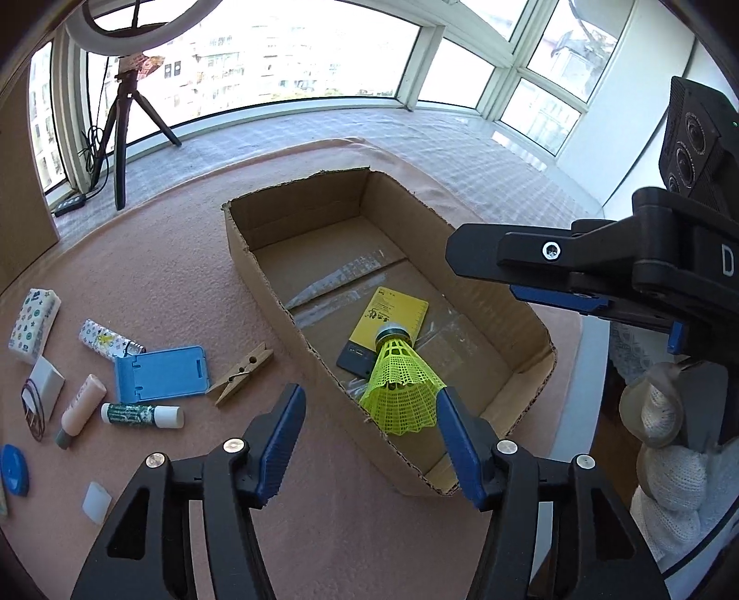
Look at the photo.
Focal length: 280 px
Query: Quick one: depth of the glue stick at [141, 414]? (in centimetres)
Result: About 13.7 centimetres from the camera.
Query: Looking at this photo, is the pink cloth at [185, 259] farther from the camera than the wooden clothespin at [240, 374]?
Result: Yes
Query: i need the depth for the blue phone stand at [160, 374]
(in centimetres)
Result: The depth is 16.2 centimetres.
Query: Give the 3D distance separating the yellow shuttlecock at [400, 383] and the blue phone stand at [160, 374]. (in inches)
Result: Best guess: 6.7 inches.
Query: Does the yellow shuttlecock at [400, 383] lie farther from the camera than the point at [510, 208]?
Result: No
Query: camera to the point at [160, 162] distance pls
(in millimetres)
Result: Depth: 318 millimetres.
